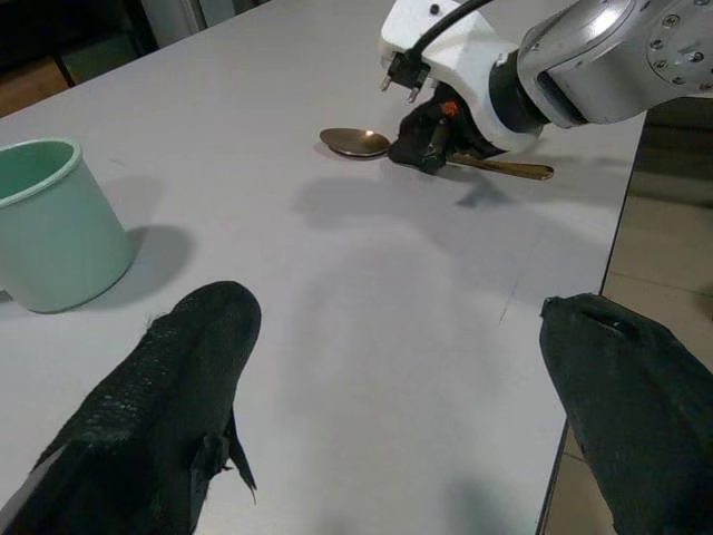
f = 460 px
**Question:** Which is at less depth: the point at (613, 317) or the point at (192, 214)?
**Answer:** point at (613, 317)

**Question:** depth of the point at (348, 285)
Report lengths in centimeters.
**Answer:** 26.3

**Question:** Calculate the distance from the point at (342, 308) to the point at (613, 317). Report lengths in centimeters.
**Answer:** 18.0

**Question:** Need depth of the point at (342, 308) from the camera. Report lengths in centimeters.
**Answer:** 25.1

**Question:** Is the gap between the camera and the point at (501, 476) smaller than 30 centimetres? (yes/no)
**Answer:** Yes.

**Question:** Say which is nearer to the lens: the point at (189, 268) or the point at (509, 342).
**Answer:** point at (509, 342)

